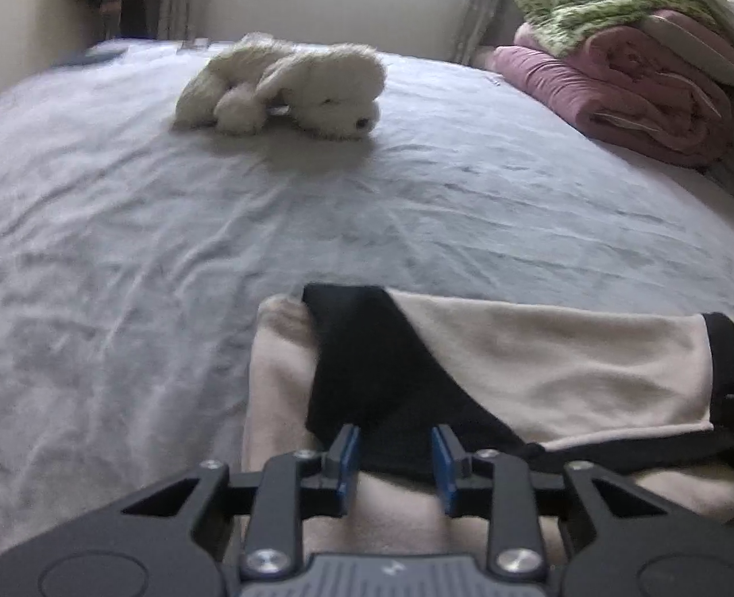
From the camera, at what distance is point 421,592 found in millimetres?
51

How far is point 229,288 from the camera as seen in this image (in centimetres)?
25.8

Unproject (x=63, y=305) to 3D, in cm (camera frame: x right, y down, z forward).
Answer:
(-19.3, 0.0, 22.4)

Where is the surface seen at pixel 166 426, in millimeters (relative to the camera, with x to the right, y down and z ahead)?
(-92, 56, 175)

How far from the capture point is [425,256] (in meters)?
0.32

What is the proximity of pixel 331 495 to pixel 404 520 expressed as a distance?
5.8 cm

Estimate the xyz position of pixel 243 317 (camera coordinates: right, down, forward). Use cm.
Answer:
(-7.1, 1.0, 23.9)

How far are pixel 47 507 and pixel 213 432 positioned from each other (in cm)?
8.9

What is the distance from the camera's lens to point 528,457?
0.16 m

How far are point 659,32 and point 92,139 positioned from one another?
1138 millimetres

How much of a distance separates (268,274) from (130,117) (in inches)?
18.02

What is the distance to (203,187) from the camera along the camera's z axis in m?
0.36

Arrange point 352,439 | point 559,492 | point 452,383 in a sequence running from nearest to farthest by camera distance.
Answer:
point 559,492
point 352,439
point 452,383

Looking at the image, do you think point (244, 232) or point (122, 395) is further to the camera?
point (244, 232)

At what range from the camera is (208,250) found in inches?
11.24

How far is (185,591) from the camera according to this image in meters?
0.05

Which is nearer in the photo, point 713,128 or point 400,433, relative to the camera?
point 400,433

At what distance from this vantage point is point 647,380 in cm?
21.7

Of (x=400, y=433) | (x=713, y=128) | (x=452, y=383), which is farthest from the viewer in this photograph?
(x=713, y=128)

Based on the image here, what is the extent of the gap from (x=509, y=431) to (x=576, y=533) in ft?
0.35

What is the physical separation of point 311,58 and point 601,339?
0.43 meters

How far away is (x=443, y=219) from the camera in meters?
0.37

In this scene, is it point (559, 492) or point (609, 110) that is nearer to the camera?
point (559, 492)
